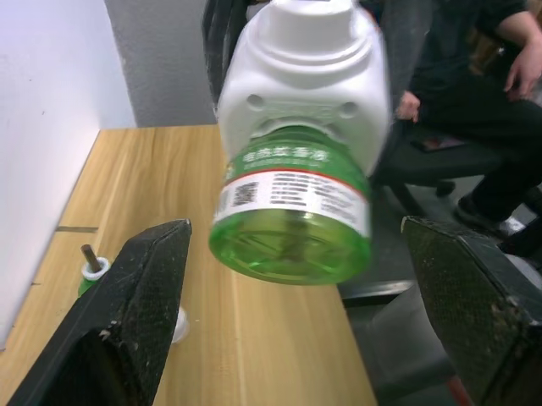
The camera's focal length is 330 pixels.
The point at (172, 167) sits 466 mm from the camera.
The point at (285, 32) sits 81 mm from the camera.
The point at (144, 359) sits 66 mm from the camera.
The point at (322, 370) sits 259 mm from the camera.
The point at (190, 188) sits 432 mm from the camera.
